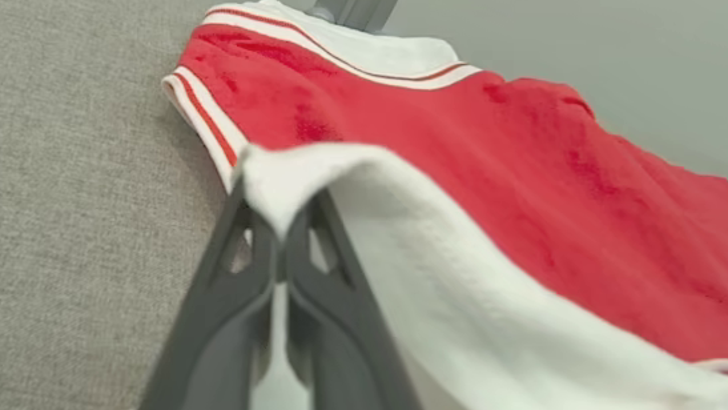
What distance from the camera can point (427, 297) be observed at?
12.4cm

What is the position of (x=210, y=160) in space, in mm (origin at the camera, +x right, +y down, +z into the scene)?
(-55, -16, 229)

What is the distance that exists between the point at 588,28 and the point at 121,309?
0.670 metres

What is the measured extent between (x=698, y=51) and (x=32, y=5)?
0.733 m

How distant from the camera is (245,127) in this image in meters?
0.227

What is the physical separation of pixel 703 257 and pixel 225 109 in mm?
222

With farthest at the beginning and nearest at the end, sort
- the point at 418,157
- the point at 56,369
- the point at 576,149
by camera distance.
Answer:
the point at 576,149, the point at 418,157, the point at 56,369

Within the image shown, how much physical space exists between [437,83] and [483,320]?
8.97 inches

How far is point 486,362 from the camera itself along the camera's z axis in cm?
13.5

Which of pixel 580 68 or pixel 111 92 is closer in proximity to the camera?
pixel 111 92

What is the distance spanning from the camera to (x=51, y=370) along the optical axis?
15.3 cm

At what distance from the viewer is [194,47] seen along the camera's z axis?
0.821ft

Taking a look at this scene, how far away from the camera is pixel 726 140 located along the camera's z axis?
883mm

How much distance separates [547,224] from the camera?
0.918 feet

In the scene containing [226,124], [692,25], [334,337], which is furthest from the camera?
[692,25]

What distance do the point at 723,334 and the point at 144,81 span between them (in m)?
0.254

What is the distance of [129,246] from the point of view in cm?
18.8

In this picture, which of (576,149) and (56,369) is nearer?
(56,369)

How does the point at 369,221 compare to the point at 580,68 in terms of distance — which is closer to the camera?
the point at 369,221

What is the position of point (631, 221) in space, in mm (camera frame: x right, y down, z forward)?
(118, 7, 315)

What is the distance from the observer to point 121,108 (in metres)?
0.227

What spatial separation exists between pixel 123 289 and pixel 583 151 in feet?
0.782

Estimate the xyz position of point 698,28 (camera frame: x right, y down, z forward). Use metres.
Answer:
(0.359, -0.193, 0.752)
